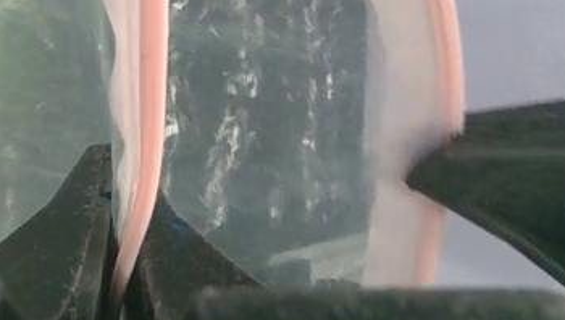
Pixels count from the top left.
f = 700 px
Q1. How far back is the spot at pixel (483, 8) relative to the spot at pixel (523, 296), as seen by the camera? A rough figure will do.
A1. 31 inches

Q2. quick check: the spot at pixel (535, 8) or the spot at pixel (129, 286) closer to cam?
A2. the spot at pixel (129, 286)

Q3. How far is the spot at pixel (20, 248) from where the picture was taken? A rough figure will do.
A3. 3 inches

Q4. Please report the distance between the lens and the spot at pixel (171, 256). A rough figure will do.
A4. 4 inches

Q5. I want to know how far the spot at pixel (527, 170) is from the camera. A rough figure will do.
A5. 6 inches

